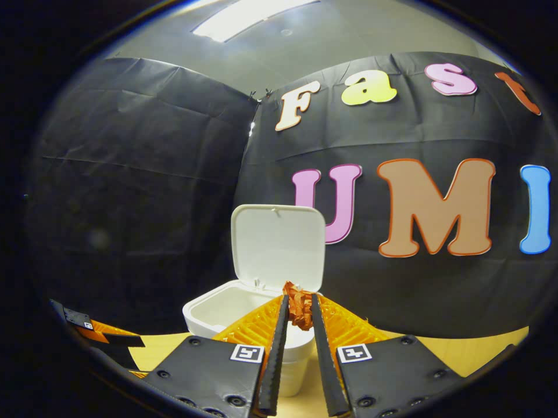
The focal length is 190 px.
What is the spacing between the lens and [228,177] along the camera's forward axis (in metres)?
1.097

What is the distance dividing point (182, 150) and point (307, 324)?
3.493 ft

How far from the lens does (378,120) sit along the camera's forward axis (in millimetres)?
531

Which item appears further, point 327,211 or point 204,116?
point 204,116

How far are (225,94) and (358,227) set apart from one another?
124.6 centimetres

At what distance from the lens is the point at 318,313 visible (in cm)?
10.3

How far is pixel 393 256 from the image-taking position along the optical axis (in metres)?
0.463

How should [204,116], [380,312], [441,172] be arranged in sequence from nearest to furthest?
[441,172] < [380,312] < [204,116]

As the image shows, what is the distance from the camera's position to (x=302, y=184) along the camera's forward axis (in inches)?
29.25

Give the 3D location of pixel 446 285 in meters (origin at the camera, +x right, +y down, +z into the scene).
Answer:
(0.457, 0.226, 0.330)

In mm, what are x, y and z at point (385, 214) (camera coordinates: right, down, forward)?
(310, 12, 497)

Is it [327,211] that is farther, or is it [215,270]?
[215,270]

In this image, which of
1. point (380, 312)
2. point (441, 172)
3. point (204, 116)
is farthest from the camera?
point (204, 116)

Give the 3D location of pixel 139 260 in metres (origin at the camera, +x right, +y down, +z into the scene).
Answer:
(-0.757, 0.281, 0.775)

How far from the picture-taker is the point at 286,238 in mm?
351

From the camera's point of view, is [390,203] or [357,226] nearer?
[390,203]

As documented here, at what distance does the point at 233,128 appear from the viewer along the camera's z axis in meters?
1.108

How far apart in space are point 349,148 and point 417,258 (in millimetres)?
458

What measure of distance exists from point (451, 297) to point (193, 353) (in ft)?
2.001

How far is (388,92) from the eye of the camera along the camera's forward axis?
1.649 feet

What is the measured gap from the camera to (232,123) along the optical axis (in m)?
1.095

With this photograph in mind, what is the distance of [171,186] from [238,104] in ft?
2.541

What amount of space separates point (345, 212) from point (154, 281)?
1.039 metres
